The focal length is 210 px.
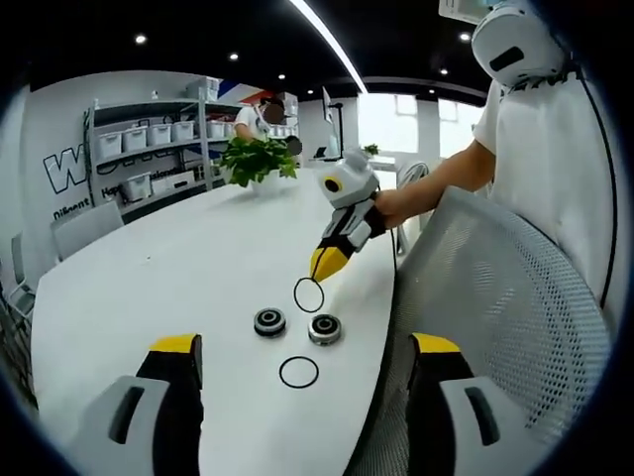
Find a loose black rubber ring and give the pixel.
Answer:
(299,372)

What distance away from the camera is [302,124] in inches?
207.87

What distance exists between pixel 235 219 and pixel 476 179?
704mm

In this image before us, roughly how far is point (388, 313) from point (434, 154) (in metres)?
5.602

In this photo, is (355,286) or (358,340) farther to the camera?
(355,286)

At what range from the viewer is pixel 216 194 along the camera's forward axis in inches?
45.43

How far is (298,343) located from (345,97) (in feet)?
19.957

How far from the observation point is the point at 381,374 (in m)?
0.204

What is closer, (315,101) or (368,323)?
(368,323)

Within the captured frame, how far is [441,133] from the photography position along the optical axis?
411.6 cm

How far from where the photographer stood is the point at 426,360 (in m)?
0.075

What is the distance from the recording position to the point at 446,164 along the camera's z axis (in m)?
0.304

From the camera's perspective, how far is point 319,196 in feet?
3.003

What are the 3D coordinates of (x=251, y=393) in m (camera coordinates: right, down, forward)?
(-0.069, 0.165, 0.177)

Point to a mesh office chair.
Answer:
[495, 298]

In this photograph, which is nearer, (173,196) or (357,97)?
(173,196)

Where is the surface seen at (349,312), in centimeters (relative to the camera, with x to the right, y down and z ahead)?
(5.1, 10.4, 29.2)

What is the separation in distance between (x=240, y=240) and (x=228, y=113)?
10.618 ft

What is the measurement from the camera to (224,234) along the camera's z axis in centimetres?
58.2
